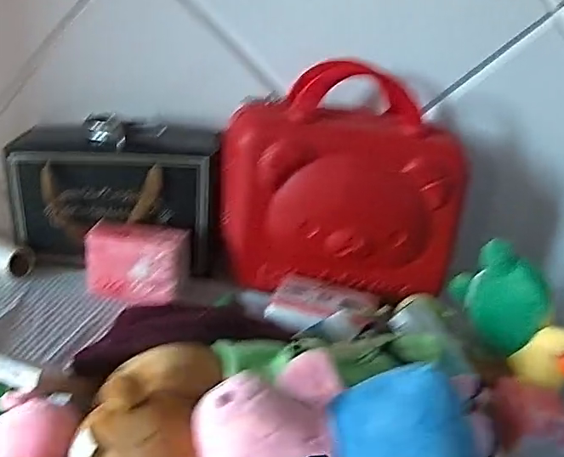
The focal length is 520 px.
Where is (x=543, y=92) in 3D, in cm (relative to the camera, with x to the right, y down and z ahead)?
(39.8, -21.2, 69.3)

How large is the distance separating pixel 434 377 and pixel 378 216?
0.998 ft

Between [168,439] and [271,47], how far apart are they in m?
0.532

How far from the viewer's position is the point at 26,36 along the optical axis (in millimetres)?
637

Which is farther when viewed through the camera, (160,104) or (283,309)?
(160,104)

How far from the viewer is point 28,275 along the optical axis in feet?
2.075

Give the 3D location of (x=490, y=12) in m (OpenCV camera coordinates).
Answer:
(0.307, -0.305, 0.650)

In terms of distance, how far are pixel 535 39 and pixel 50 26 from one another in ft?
2.221

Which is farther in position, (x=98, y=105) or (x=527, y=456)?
(x=98, y=105)

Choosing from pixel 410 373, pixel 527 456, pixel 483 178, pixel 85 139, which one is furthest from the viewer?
pixel 483 178

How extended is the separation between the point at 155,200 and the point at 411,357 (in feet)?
1.163

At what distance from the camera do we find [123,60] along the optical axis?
66.4 centimetres

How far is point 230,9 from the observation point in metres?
0.646

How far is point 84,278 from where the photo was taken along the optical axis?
0.641m

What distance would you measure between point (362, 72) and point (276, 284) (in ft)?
0.884

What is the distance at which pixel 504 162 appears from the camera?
2.411ft

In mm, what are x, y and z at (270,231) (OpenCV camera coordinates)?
(-12, 3, 597)

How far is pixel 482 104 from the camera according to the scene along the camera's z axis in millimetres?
702

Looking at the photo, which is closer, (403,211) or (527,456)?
(527,456)

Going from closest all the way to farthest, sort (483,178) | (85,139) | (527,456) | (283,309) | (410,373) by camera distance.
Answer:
(410,373), (527,456), (283,309), (85,139), (483,178)

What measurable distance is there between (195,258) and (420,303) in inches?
11.13

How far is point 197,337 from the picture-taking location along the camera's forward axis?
403 millimetres

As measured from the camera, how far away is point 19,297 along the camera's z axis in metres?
0.584
